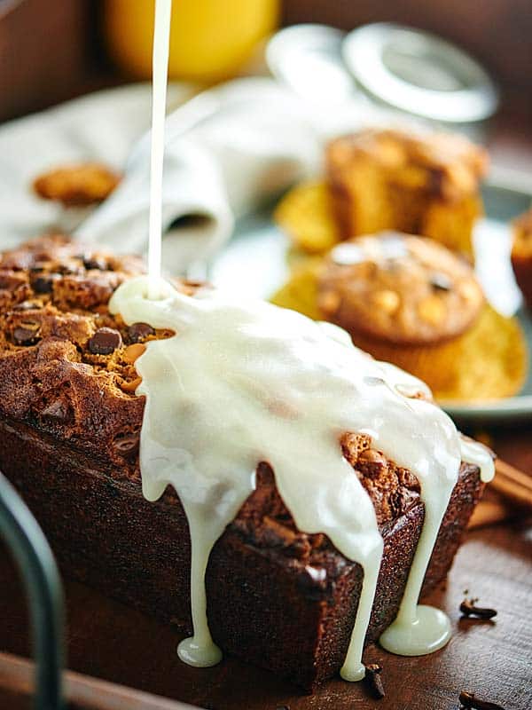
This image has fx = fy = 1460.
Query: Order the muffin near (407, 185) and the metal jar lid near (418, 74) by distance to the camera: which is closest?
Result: the muffin
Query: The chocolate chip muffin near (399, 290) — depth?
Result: 57.6 centimetres
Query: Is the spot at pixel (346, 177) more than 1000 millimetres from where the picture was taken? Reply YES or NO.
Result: NO
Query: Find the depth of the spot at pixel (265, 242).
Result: 66.4 centimetres
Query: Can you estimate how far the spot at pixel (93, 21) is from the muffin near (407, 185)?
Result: 23.0 centimetres
